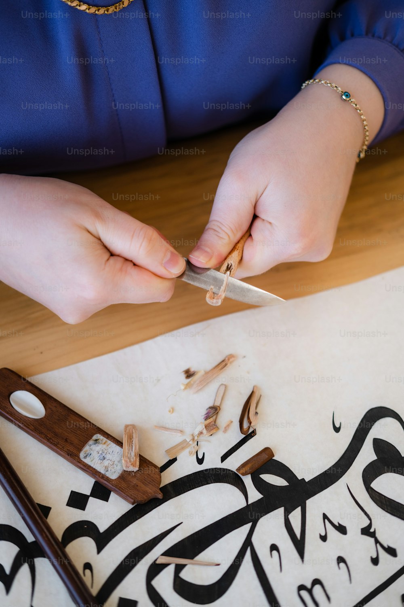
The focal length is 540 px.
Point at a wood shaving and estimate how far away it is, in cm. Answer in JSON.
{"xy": [212, 373], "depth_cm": 38.5}
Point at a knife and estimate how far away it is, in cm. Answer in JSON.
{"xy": [228, 280], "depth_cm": 35.5}
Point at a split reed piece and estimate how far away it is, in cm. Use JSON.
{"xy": [228, 270], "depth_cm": 36.2}
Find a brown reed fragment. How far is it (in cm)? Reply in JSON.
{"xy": [255, 461], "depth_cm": 35.3}
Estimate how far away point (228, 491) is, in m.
0.345
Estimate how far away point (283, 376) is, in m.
0.386
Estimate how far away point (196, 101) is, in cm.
41.6
